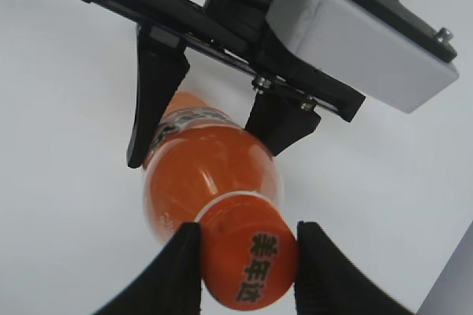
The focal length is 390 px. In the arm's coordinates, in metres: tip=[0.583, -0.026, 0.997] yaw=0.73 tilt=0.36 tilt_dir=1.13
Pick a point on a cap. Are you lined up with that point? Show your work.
Cap: pixel (251, 265)
Spot straight below the gripper: (250, 254)
Error right in the image: about -0.005 m
Error up in the image: about 0.003 m
Image right, in the arm's axes = (cos(yaw), sin(yaw)) = (cos(0.73), sin(0.73)) = (0.745, 0.667)
Image up, in the arm's axes = (-sin(yaw), cos(yaw)) = (-0.667, 0.745)
Move = error right * image right + error up * image up = -0.005 * (0.745, 0.667) + 0.003 * (-0.667, 0.745) = (-0.006, -0.001) m
Target = tip + move = (0.583, -0.026) + (-0.006, -0.001) = (0.577, -0.027) m
Distance to move = sqrt((-0.006)^2 + (-0.001)^2) = 0.006 m
Lined up (within 0.02 m)? 0.006 < 0.02, so yes
